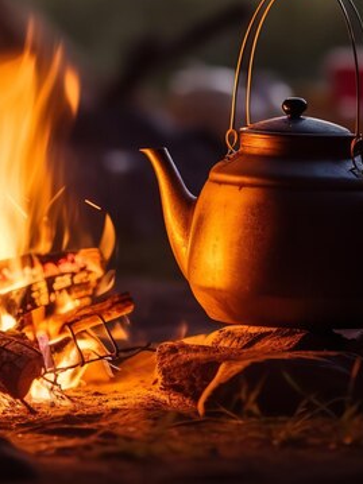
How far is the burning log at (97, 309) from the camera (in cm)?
355.7
